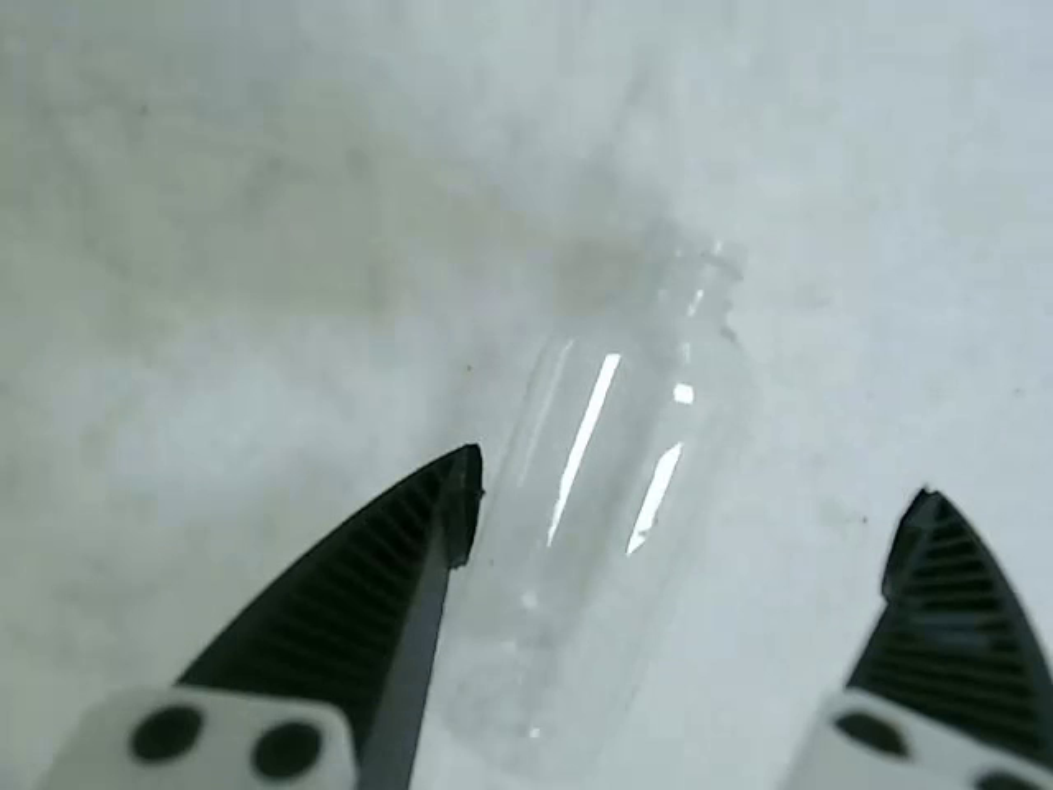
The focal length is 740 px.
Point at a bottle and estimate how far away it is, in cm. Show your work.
Pixel: (630, 423)
Edge pixels: (504, 467), (696, 541)
Apparent size = √((696 − 504)² + (541 − 467)²) = 206 px
Physical size ≈ 5.0 cm
Depth = focal length × physical size / apparent size = 740 × 5.0 / 206 = 18.0 cm
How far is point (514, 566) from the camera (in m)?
0.18
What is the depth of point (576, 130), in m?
0.15
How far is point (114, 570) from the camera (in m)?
0.17
